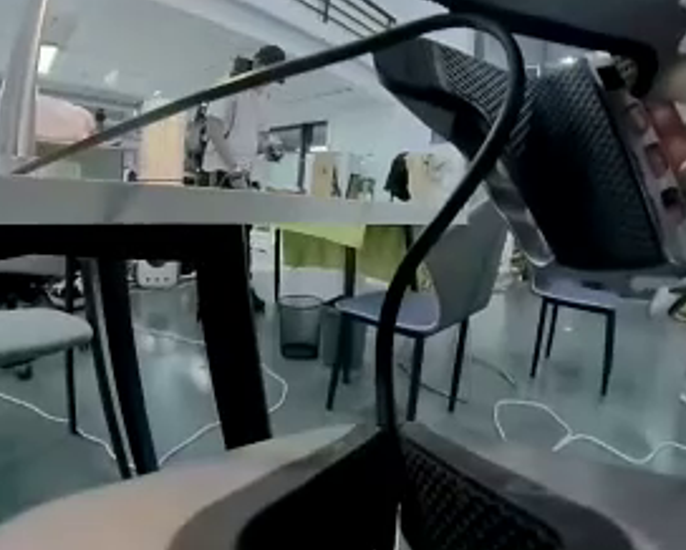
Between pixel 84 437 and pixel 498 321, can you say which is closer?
pixel 84 437

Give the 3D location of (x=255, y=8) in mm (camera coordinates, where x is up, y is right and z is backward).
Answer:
(2468, -872, -3081)

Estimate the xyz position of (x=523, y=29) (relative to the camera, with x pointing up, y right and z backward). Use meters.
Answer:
(0.068, 0.049, -0.085)

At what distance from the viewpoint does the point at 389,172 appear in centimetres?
482.2

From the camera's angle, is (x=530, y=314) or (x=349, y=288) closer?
(x=349, y=288)

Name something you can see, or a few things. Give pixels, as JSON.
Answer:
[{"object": "black cable", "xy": [387, 354]}]

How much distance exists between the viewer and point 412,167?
15.357 ft

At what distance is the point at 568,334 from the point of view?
2.27 meters

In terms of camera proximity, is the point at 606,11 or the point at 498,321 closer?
the point at 606,11

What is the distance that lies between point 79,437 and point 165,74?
4.54 meters

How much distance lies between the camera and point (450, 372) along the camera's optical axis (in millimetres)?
1738

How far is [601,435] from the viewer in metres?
1.18

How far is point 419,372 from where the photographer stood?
1106 millimetres

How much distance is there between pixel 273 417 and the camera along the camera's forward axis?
1300mm

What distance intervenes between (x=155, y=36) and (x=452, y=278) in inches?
149.98

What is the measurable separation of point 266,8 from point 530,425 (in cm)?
386.5

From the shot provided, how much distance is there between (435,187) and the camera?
4591 millimetres

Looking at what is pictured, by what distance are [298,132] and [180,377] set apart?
5.60 m
